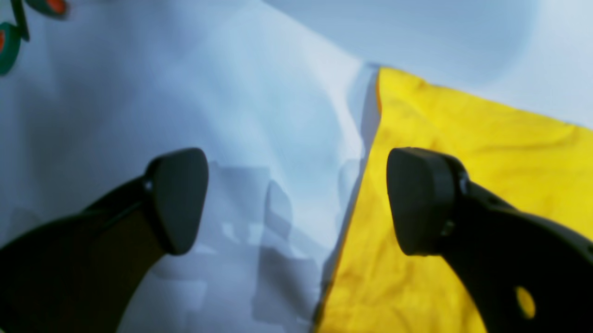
Quick one: point 512,182 nearer the lens than point 223,308?

Yes.

How far is point 318,163 from where the picture was taken?

The z-distance from the camera to point 318,163 is 0.174 m.

Compare point 290,292 with point 459,196: which one is closer to the camera?

The nearer to the camera, of point 290,292 and point 459,196, is point 459,196.

